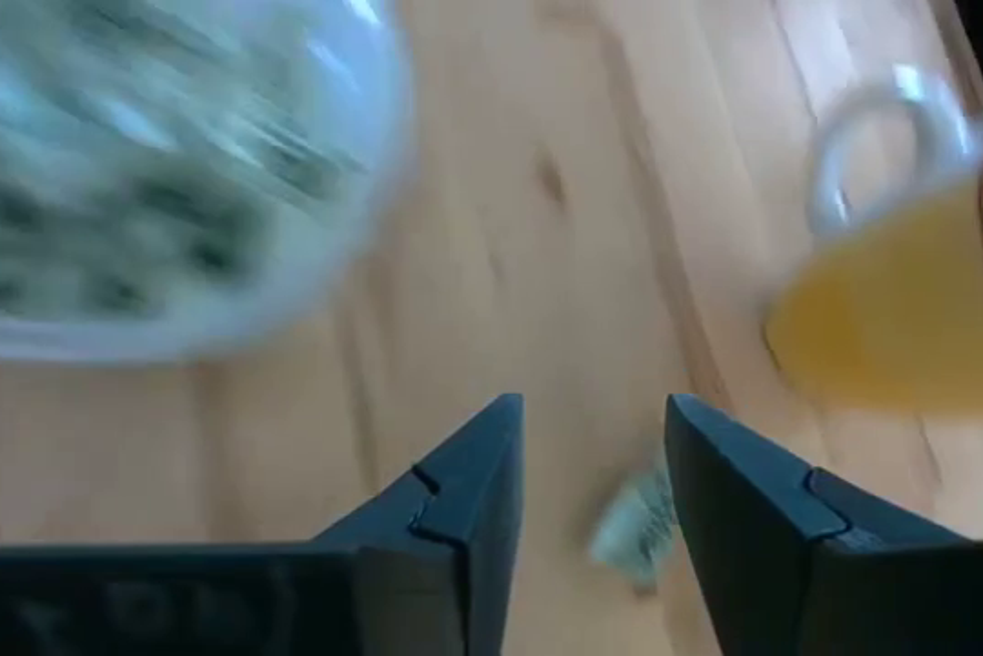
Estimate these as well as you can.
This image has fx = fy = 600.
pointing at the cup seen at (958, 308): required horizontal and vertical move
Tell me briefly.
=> Go 9.5 cm right and 0.6 cm up.
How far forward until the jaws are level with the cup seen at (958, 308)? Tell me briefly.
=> Roughly 5.0 cm ahead of the tips.
